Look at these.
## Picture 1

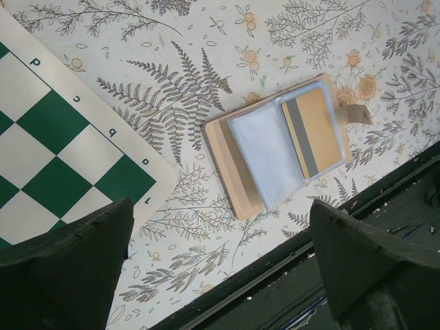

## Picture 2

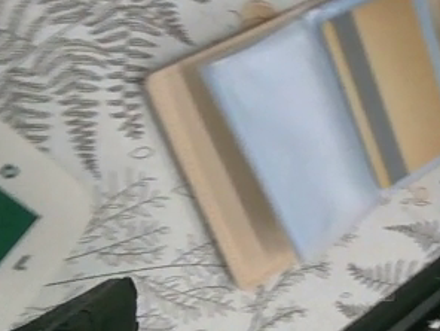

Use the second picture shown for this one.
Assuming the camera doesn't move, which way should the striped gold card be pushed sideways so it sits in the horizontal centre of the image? left
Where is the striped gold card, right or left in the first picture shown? right
